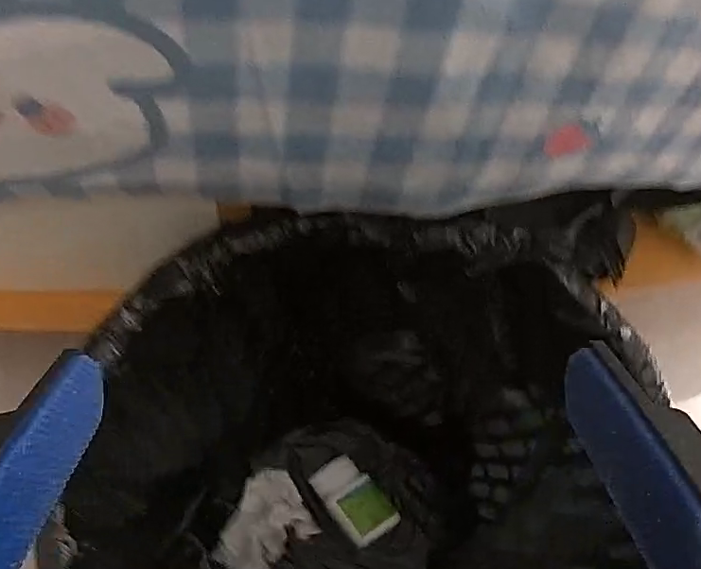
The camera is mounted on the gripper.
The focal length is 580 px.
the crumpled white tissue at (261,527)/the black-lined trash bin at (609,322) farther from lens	the crumpled white tissue
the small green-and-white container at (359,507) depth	42 cm
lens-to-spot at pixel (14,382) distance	46 cm
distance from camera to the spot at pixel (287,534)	41 cm
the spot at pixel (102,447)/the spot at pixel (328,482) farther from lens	the spot at pixel (328,482)
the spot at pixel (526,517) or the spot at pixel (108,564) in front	the spot at pixel (108,564)
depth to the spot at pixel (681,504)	7 cm
